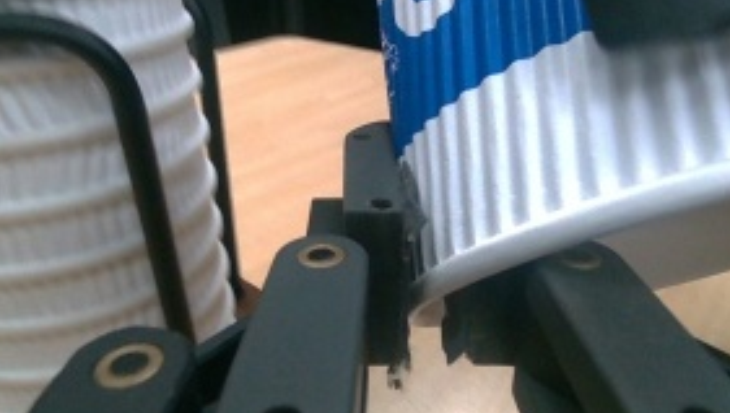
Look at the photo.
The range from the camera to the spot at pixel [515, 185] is 7.8 cm.
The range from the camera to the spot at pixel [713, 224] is 13.8 cm.
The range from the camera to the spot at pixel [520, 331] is 8.5 cm.
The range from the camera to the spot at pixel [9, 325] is 13.2 cm.
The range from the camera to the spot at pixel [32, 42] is 10.3 cm.
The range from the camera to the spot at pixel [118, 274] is 13.6 cm.
